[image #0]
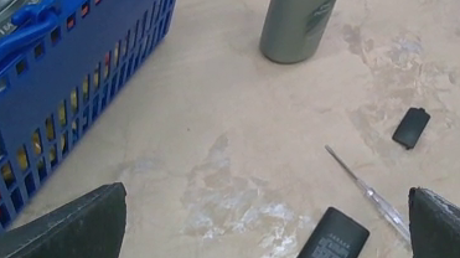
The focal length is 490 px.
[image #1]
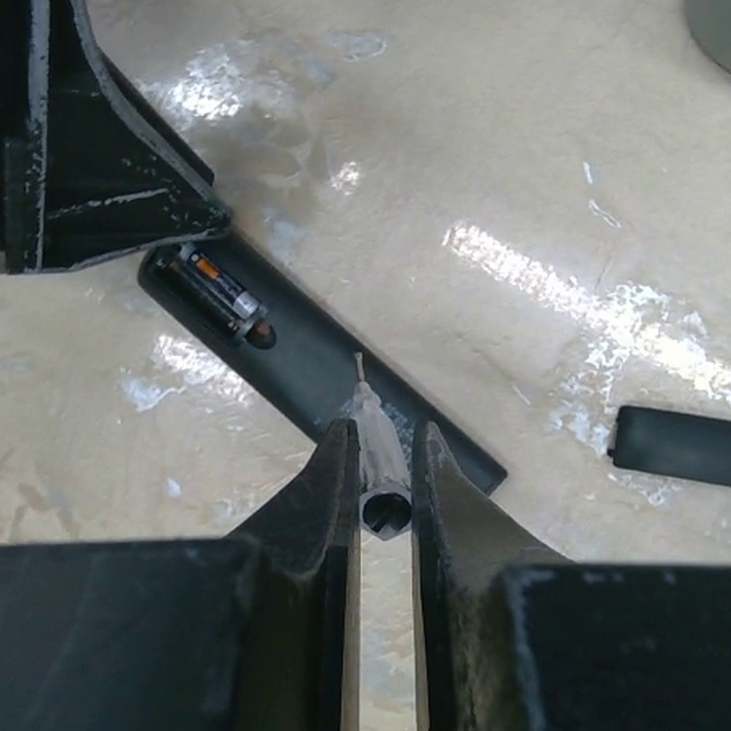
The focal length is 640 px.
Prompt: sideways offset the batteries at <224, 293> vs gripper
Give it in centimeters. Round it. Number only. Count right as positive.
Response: -7

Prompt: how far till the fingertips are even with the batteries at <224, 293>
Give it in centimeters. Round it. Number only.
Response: 11

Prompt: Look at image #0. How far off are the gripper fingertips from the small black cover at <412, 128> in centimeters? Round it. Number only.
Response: 44

